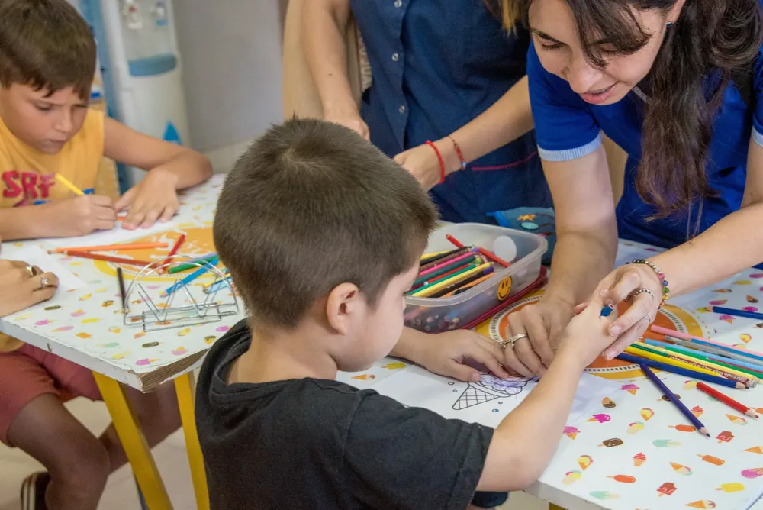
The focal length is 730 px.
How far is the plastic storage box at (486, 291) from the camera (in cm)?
105.1
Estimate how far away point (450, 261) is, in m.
1.13
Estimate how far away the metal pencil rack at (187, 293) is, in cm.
111.5
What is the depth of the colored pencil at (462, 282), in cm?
105.8
